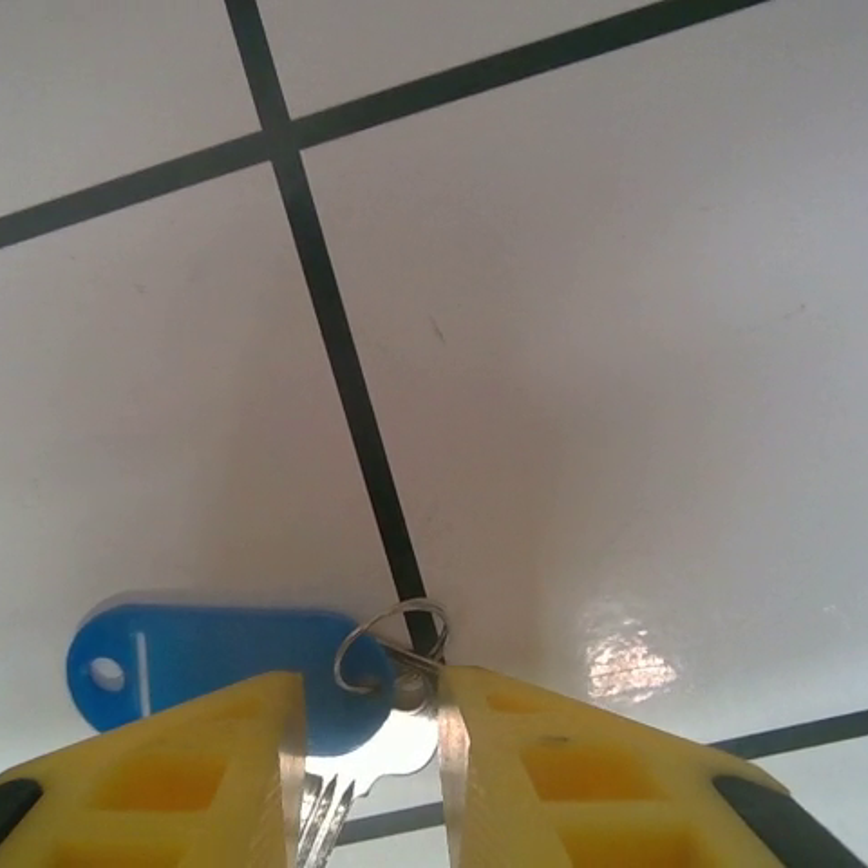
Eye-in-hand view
Input: Dragging the blue plastic tag near (x=141, y=659) to the right in the image: toward the centre or away from the centre?
(A) toward the centre
(B) away from the centre
Output: A
Input: Would the blue plastic tag near (x=141, y=659) survive a crop that discards the left half of the image?
(A) yes
(B) no
Output: B
